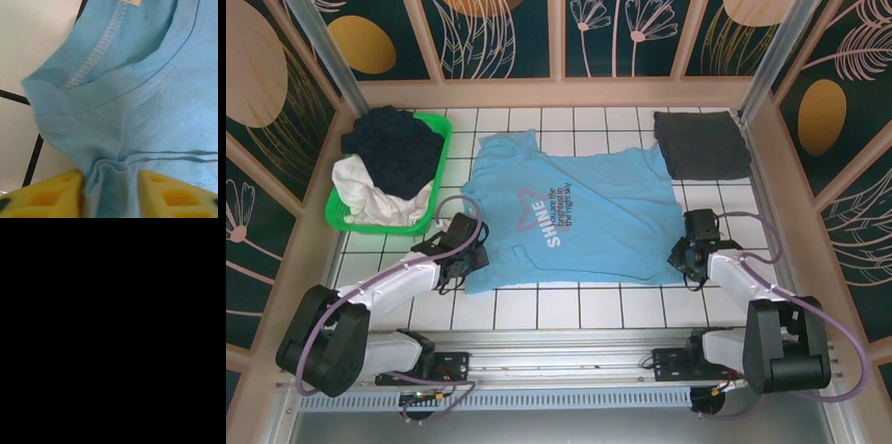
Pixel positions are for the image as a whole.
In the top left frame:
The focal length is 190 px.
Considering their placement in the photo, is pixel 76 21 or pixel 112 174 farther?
pixel 76 21

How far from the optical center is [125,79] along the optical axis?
0.375ft

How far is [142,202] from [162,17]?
10.8 centimetres

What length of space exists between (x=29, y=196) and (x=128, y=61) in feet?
0.29

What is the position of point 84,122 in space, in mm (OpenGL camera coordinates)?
(-13, -7, -104)

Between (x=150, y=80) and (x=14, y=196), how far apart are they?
0.09 metres

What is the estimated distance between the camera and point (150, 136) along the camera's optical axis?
0.12 metres

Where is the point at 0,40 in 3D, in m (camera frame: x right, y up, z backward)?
(-0.063, 0.040, -0.111)

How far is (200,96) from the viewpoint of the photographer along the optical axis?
0.413 feet

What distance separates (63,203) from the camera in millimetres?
62

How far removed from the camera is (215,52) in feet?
0.43

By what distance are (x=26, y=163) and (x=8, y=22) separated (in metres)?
0.08

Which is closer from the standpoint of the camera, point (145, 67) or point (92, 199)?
point (92, 199)

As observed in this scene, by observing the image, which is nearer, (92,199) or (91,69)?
(92,199)

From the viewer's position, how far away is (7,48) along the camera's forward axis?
0.11 meters

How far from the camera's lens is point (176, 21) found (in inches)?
4.78

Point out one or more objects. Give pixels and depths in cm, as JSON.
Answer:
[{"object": "ribbed collar", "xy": [110, 87], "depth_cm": 11.2}]

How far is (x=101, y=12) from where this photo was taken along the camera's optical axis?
0.12 metres
